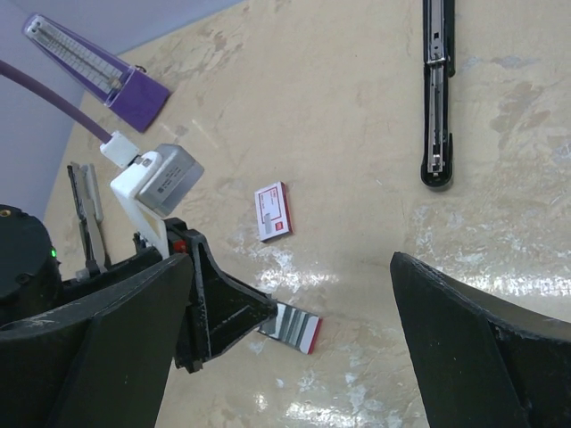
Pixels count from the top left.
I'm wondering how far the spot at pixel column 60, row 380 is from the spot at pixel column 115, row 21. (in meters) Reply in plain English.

Around 0.859 metres.

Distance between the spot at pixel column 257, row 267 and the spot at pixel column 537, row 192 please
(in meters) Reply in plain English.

It's about 0.295 metres.

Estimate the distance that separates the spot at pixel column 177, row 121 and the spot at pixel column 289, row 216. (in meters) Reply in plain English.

Looks like 0.297 metres.

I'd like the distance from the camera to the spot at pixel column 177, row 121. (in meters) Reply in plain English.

0.587 metres.

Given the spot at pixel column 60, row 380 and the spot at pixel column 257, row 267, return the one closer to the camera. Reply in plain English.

I'd say the spot at pixel column 60, row 380.

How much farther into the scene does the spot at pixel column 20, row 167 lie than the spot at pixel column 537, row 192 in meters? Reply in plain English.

The spot at pixel column 20, row 167 is farther by 0.389 metres.

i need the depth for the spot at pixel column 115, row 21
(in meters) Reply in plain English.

0.726 metres, roughly.

